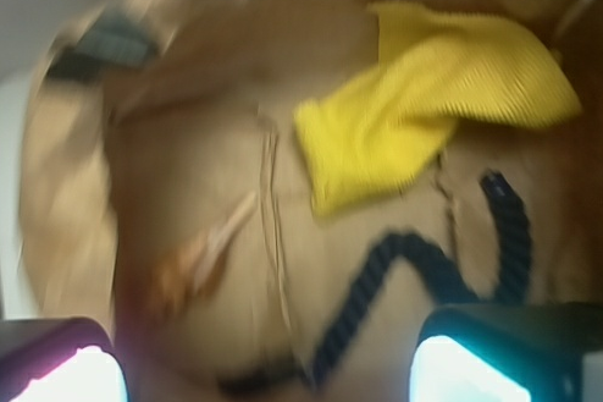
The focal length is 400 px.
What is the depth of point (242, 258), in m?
0.217
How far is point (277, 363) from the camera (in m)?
0.212
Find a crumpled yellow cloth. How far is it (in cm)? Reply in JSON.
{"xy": [431, 111], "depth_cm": 18.9}
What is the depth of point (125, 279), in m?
0.215
